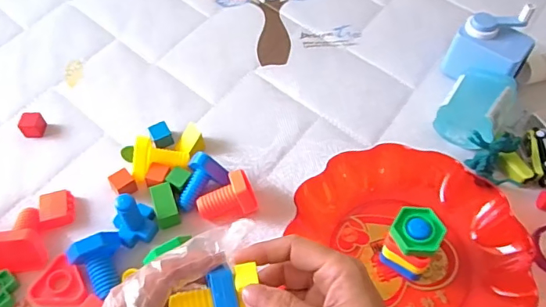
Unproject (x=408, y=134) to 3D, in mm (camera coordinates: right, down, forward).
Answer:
(149, -21, 530)

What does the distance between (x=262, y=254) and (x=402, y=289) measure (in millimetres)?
191

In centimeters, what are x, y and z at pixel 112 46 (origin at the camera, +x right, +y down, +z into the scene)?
(-20.0, -13.3, 60.0)

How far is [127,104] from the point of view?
0.553 meters

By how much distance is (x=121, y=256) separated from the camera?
449mm

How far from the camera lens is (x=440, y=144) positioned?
526 millimetres

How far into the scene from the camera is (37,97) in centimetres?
55.8

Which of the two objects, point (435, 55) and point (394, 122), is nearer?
point (394, 122)

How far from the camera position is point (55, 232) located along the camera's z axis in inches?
18.07

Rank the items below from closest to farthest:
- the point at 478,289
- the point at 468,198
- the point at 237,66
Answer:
the point at 478,289 → the point at 468,198 → the point at 237,66

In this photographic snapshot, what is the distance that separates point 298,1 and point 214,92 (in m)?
0.188

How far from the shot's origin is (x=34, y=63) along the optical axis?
58.5 centimetres

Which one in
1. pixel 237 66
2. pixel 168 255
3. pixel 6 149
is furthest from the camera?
pixel 237 66

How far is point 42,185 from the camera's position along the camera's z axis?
497 millimetres

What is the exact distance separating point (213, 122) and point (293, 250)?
0.855 ft

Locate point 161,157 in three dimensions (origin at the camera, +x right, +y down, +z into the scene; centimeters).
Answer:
(-11.5, 0.4, 49.7)

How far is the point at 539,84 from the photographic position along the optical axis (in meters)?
0.585

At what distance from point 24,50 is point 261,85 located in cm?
29.9

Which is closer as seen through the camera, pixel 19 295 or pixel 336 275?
pixel 336 275

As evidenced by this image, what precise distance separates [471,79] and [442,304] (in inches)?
10.01

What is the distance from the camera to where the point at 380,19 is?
63.7 cm

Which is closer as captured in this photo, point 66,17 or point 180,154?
point 180,154

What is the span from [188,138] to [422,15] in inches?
14.29
